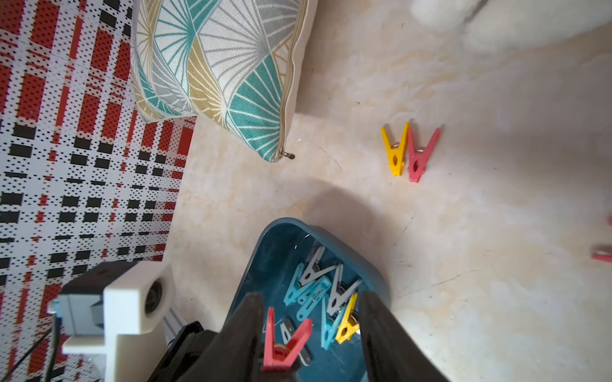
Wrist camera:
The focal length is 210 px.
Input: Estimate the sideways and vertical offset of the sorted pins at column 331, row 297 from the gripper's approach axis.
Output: Right: 0.9 in and down: 5.3 in
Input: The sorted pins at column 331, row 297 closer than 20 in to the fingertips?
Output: Yes
